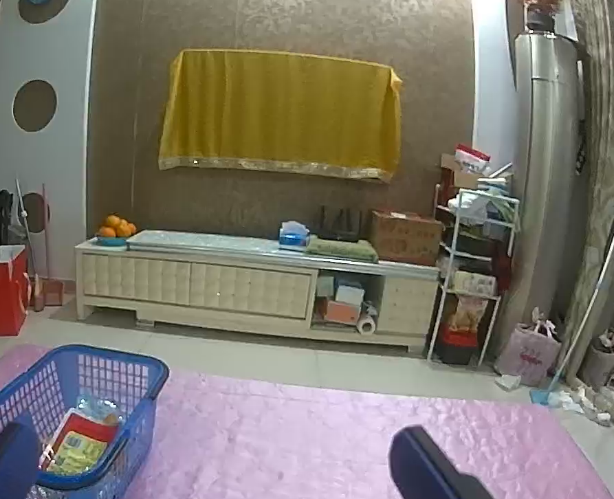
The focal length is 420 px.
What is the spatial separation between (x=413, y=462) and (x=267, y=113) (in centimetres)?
203.5

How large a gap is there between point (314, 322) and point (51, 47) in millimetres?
2087

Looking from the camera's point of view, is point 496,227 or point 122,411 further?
point 496,227

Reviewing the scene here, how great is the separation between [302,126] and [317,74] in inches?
11.11

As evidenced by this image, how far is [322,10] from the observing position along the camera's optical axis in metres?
1.975

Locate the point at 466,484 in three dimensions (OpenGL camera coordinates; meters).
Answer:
(0.042, -0.054, -0.086)

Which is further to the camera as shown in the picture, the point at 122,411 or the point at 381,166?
the point at 381,166

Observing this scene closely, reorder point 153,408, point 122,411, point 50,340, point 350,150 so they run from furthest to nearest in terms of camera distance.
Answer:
point 350,150 > point 50,340 > point 122,411 > point 153,408

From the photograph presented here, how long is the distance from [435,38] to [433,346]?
63.17 inches

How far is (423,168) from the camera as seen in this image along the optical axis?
7.087 ft

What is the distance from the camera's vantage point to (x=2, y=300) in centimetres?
150.9

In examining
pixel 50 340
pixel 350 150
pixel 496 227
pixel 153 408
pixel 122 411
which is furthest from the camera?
pixel 350 150

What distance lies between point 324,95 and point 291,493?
1.857m

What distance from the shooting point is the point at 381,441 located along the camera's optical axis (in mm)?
618

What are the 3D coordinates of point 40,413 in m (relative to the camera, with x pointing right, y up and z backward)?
(-0.347, -0.214, -0.444)

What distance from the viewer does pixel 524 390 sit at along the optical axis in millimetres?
1742

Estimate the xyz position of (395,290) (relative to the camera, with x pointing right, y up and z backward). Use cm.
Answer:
(41.5, -17.9, -192.5)

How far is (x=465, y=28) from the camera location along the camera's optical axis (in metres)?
2.024

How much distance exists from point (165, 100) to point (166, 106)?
3.8 centimetres

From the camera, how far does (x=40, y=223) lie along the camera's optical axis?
6.660 ft

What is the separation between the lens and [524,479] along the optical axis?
540 millimetres

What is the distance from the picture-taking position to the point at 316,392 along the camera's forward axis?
29.16 inches

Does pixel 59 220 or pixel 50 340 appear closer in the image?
pixel 50 340
